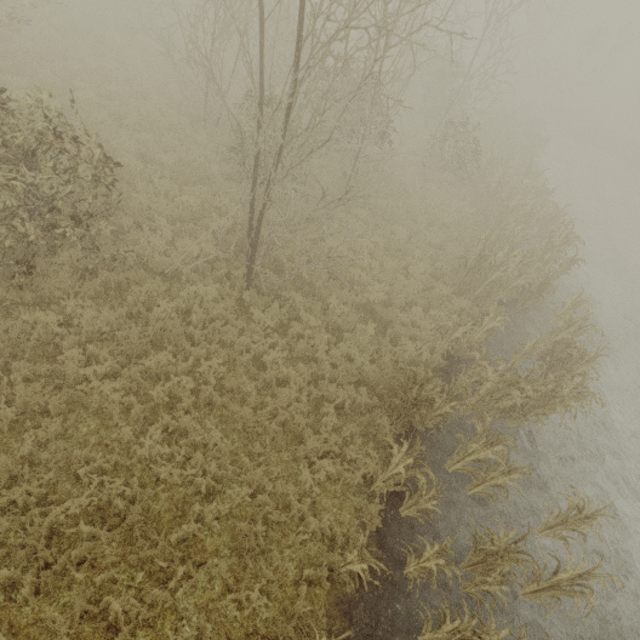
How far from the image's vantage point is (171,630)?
4991 mm

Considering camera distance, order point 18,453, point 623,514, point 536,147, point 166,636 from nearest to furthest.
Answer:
point 166,636, point 18,453, point 623,514, point 536,147

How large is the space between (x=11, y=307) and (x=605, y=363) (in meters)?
15.7

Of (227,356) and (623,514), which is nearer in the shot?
(227,356)

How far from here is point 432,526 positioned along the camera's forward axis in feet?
23.0

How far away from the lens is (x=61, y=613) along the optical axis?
476cm

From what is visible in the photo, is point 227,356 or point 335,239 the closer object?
point 227,356

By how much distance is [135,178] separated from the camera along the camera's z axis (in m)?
10.0

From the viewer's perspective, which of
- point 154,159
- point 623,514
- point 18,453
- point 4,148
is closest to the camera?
point 18,453

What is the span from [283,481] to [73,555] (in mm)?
2893

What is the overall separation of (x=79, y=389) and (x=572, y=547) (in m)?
9.52

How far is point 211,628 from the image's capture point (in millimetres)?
4817

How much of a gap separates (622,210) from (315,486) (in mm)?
29775

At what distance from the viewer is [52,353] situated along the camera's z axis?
6.78 m

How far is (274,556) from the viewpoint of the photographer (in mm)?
5826

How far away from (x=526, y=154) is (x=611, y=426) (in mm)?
16929

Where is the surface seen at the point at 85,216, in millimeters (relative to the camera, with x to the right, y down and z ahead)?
(-4128, -1833, 6691)

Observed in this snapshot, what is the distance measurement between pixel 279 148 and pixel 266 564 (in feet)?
21.8

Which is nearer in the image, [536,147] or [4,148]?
[4,148]

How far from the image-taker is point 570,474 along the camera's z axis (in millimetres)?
8948

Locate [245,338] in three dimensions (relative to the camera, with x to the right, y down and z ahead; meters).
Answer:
(-1.53, 0.36, 7.89)

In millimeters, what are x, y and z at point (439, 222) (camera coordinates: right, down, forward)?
(4394, -3637, 14232)

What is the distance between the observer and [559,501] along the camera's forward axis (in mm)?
8361
